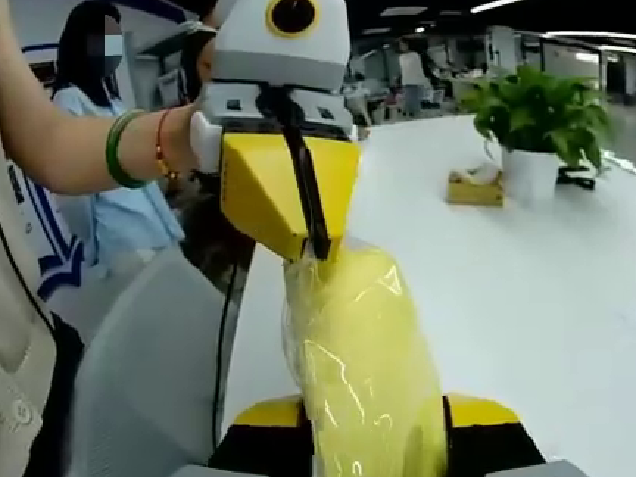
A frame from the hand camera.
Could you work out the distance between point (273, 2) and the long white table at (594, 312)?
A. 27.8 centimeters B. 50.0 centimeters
B. 50.0 centimeters
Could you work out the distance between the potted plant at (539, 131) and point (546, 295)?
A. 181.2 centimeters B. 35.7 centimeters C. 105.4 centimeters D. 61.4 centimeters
B. 35.7 centimeters
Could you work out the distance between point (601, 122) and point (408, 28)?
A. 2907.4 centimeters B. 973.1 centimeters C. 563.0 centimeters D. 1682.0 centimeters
C. 563.0 centimeters
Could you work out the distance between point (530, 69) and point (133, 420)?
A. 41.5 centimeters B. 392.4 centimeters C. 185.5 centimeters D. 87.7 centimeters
D. 87.7 centimeters
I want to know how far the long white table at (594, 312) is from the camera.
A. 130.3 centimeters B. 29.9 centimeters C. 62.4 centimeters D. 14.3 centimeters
B. 29.9 centimeters
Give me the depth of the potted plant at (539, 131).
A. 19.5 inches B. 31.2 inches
A. 19.5 inches
